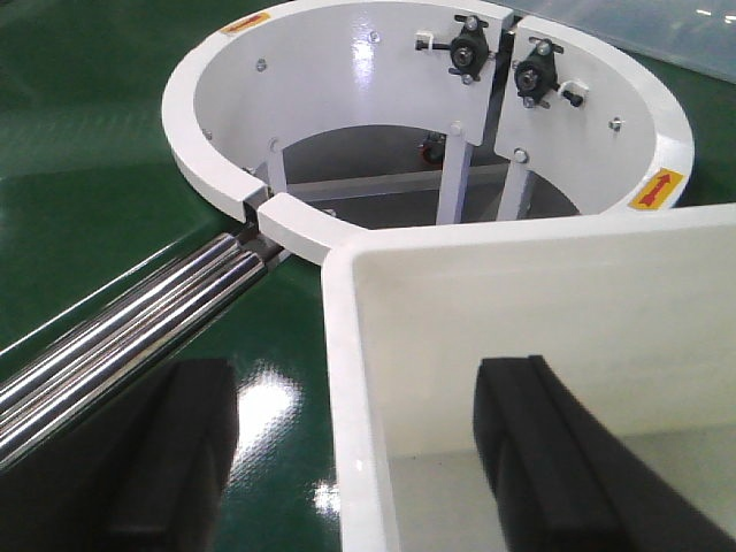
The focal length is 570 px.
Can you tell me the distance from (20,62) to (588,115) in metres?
0.847

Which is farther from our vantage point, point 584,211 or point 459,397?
point 584,211

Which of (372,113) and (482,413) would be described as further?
(372,113)

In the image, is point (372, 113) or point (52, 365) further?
point (372, 113)

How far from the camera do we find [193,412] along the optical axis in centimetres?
9.9

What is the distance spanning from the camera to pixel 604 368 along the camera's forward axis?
14.09 inches

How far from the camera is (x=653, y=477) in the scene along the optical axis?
0.080 meters

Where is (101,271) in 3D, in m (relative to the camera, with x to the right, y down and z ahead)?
(-0.252, 0.020, 0.569)

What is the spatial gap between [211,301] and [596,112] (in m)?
0.585

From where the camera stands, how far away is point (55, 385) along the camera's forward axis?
482 millimetres

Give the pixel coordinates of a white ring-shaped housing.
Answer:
(197, 138)

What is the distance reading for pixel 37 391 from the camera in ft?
1.570

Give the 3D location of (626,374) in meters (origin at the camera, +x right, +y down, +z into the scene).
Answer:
(0.173, 0.078, 0.365)

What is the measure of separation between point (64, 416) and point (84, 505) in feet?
1.487

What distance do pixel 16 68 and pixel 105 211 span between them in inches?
15.74

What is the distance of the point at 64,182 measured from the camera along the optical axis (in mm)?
665

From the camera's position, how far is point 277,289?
549 millimetres

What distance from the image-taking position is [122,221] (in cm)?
61.7
